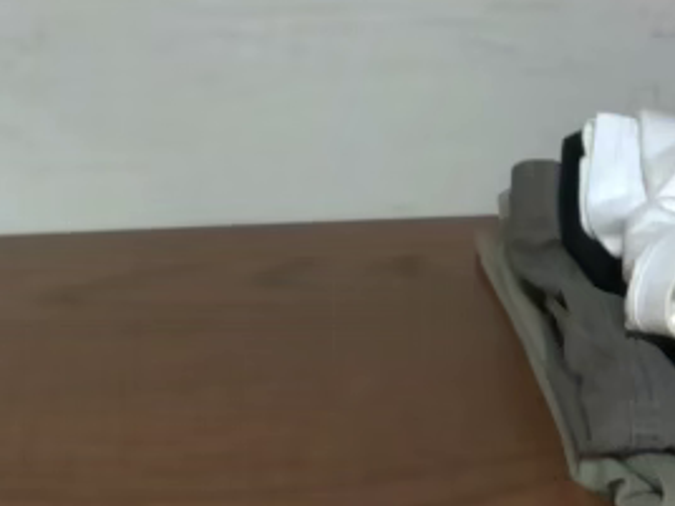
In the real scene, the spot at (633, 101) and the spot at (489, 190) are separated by 11.6 cm, point to point.
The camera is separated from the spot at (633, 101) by 60.1 cm.
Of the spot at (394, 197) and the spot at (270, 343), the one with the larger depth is the spot at (394, 197).
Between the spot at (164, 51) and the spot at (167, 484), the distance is 32.0 cm.
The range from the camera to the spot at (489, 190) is 62.5 cm.
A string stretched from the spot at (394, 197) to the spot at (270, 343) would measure 19.7 cm.
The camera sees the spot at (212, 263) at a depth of 56.7 cm.
